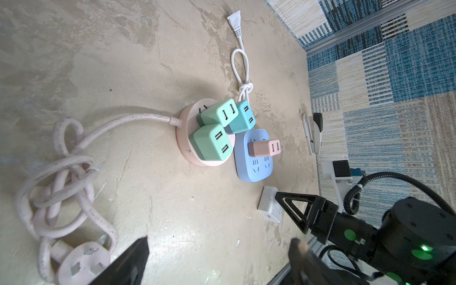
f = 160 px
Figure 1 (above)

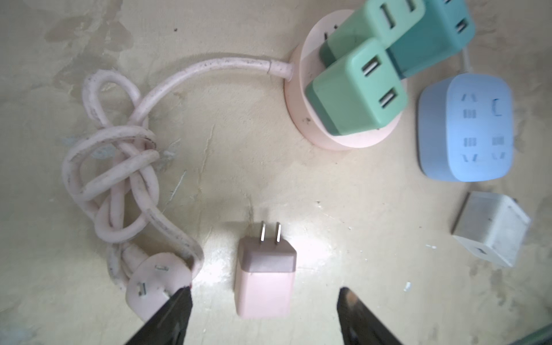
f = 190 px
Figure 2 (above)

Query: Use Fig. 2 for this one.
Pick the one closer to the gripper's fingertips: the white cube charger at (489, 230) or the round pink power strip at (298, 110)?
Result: the round pink power strip
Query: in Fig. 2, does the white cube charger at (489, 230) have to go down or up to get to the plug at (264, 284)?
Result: down
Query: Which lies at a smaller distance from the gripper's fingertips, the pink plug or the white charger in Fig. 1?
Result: the pink plug
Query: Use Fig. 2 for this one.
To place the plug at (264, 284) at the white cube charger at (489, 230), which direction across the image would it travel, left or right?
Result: right
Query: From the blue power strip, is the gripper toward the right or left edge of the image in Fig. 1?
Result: left
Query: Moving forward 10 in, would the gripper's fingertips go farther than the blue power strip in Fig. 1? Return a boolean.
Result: true
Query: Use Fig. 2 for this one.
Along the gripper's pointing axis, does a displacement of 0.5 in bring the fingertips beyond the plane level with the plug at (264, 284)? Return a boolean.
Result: false
